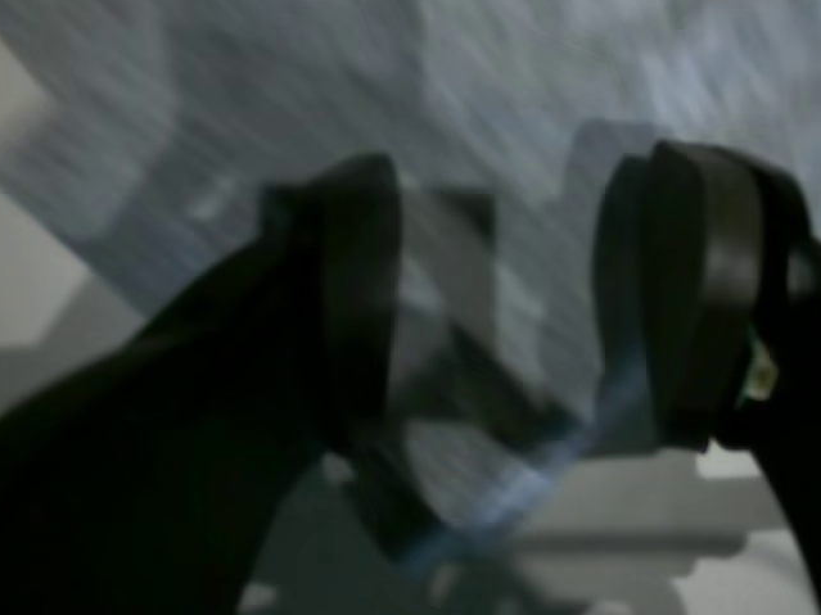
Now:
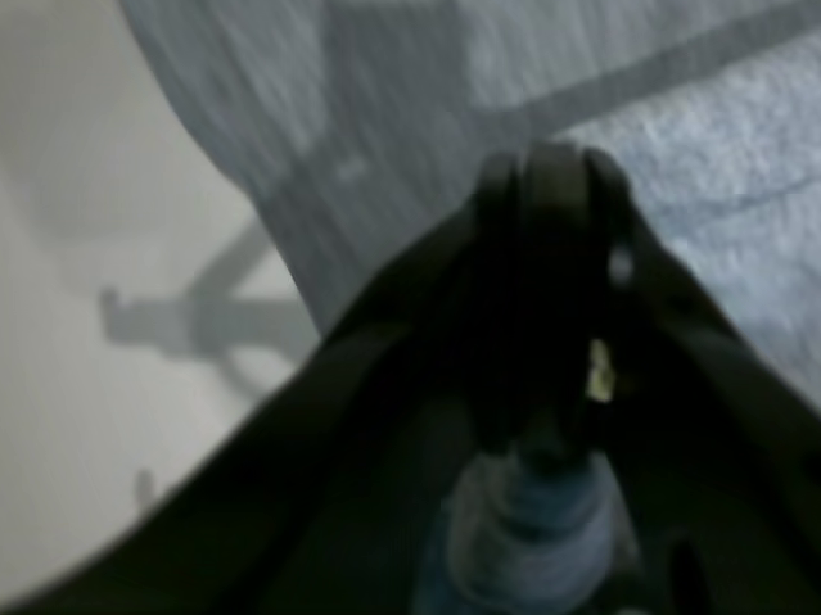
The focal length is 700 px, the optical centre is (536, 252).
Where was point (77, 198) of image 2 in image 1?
out of view
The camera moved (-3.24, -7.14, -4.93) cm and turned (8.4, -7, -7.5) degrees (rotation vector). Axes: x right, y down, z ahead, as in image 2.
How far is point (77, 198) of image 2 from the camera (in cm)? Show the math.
Same point in image 1: out of view, so can't triangulate
Depth ≈ 18.8 cm
